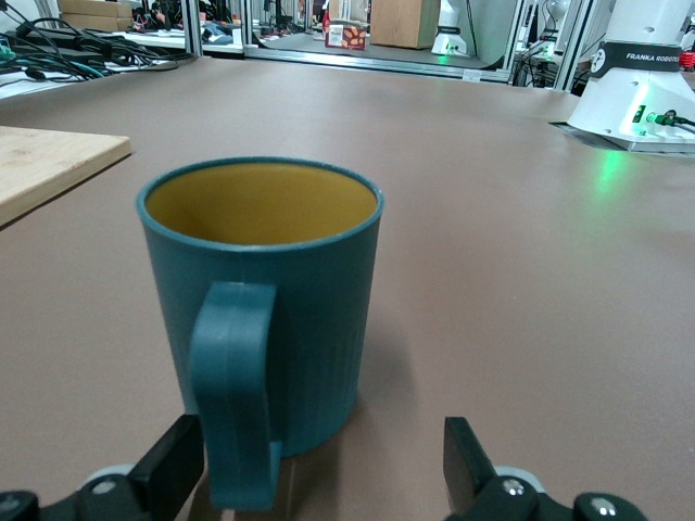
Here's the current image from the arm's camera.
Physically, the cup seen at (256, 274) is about 0.115 meters in length.
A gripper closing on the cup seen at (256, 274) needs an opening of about 0.067 meters.
